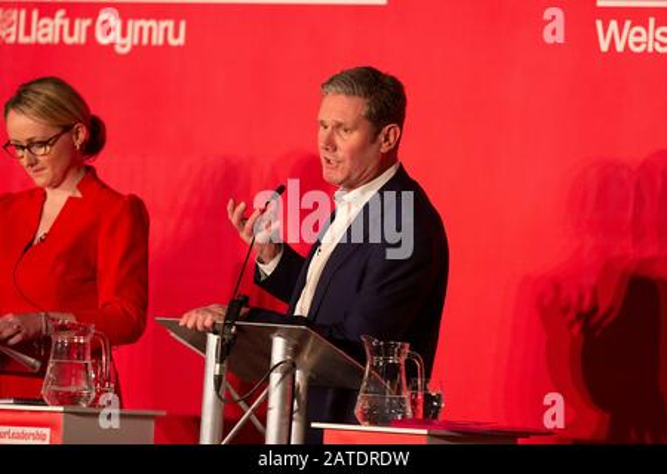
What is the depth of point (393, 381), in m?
7.33
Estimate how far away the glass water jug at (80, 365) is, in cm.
773.0
